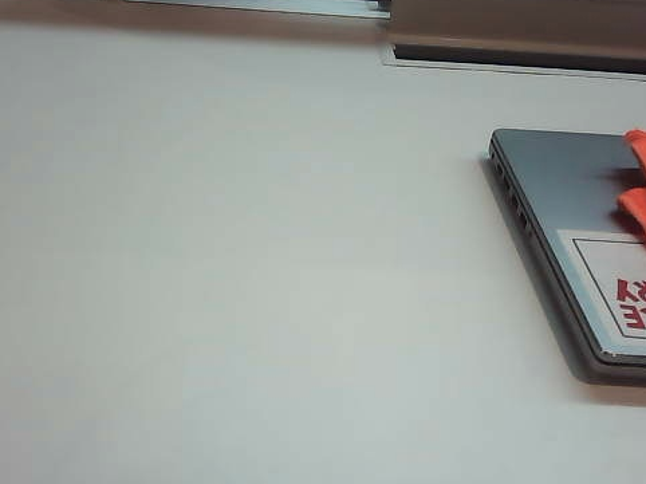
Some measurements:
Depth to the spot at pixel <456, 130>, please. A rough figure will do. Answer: Close to 20 inches.
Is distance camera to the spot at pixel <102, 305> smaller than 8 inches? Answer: No.
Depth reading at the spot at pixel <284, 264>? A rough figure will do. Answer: Close to 13 inches.
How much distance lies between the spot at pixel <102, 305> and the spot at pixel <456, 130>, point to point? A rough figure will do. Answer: Roughly 13 inches.
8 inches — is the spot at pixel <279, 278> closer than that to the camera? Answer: No.
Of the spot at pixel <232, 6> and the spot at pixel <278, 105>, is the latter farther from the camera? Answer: No.
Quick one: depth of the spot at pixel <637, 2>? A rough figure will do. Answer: Approximately 28 inches.
